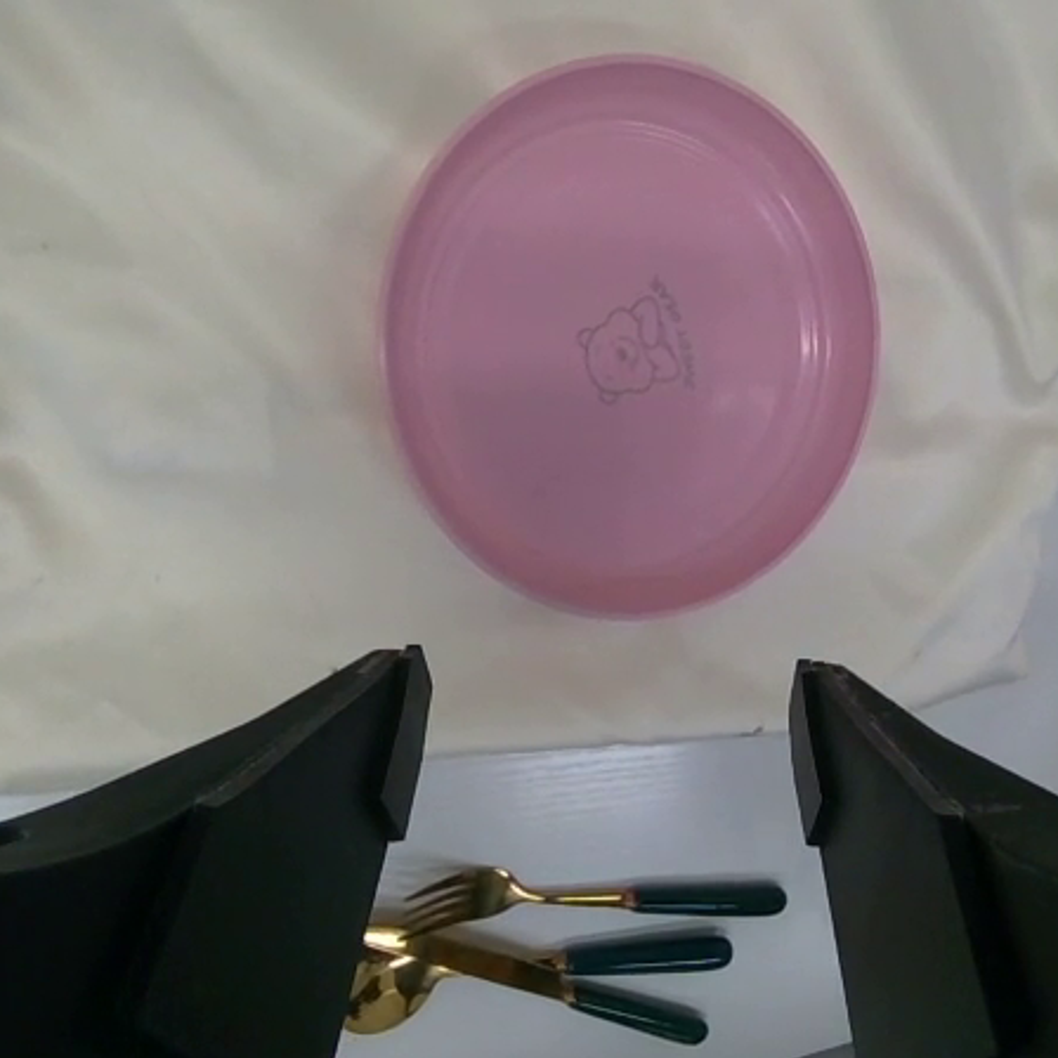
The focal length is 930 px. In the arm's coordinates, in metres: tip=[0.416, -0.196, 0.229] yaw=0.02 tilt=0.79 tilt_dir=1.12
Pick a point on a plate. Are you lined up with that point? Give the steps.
Plate: pixel (631, 284)
Spot straight below the gripper: (388, 516)
Gap right in the picture ≈ 0.093 m
Gap up in the picture ≈ 0.084 m
Picture right, in the arm's axes = (cos(yaw), sin(yaw)) = (cos(0.02), sin(0.02)) = (1.000, 0.020)
Picture up, in the arm's axes = (-sin(yaw), cos(yaw)) = (-0.020, 1.000)
Move = gap right × picture right + gap up × picture up = 0.093 × (1.000, 0.020) + 0.084 × (-0.020, 1.000) = (0.091, 0.086) m
Target = tip + move = (0.416, -0.196) + (0.091, 0.086) = (0.507, -0.110) m
Distance to move = √(0.091² + 0.086²) = 0.125 m
Lined up (within 0.02 m)? 0.125 ≥ 0.02, so no
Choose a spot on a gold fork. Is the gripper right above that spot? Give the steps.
Gold fork: pixel (475, 896)
Spot straight below the gripper: (388, 516)
Gap right in the picture ≈ 0.030 m
Gap up in the picture ≈ -0.164 m
Picture right, in the arm's axes = (cos(yaw), sin(yaw)) = (cos(0.02), sin(0.02)) = (1.000, 0.020)
Picture up, in the arm's axes = (-sin(yaw), cos(yaw)) = (-0.020, 1.000)
Move = gap right × picture right + gap up × picture up = 0.030 × (1.000, 0.020) + (-0.164) × (-0.020, 1.000) = (0.033, -0.163) m
Target = tip + move = (0.416, -0.196) + (0.033, -0.163) = (0.449, -0.359) m
Distance to move = √(0.033² + (-0.163)²) = 0.166 m
Lined up (within 0.02 m)? 0.166 ≥ 0.02, so no
